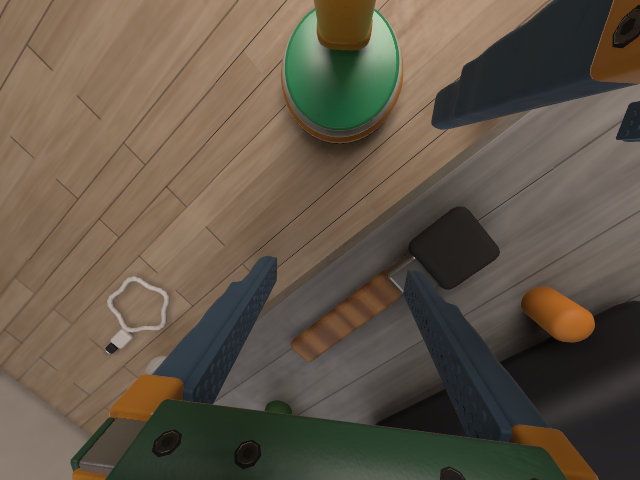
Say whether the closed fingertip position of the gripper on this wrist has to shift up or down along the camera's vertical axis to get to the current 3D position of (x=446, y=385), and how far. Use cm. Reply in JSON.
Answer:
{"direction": "down", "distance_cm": 3.1}

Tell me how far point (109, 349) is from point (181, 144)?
3.920 feet

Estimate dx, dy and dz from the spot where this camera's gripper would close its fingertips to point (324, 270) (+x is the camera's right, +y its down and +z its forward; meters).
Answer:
(-0.006, 0.025, 0.240)

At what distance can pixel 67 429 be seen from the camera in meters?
1.65

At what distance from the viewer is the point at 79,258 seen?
51.50 inches

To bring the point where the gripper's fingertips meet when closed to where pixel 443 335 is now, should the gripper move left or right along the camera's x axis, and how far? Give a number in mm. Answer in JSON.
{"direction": "right", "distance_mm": 36}

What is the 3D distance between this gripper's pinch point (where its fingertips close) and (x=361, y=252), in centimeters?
23.2

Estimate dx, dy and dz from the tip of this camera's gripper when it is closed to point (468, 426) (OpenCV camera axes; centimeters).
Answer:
(3.3, 3.5, -8.5)

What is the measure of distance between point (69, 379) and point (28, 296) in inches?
22.08

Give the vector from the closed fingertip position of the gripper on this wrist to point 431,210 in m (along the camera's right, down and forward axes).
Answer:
(0.143, -0.064, 0.200)

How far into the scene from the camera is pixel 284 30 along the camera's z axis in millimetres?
950

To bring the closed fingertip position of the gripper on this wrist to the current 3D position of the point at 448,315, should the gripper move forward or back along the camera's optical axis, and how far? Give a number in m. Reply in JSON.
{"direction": "back", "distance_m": 0.052}

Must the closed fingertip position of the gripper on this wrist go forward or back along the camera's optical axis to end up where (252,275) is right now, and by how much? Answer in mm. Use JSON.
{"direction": "back", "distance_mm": 29}

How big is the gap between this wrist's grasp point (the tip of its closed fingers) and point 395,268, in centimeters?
21.3

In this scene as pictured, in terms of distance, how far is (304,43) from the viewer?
2.580 ft

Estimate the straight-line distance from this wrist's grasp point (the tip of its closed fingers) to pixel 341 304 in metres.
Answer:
0.26

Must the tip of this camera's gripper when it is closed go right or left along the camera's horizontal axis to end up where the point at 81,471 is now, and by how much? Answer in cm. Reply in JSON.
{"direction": "left", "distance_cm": 6.0}

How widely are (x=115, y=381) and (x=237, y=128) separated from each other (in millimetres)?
1626

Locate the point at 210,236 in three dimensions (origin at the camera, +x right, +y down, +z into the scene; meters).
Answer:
(-0.509, -0.016, 1.217)

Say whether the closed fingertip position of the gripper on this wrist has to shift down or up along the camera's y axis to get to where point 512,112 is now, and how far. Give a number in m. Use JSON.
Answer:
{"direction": "up", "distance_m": 0.061}
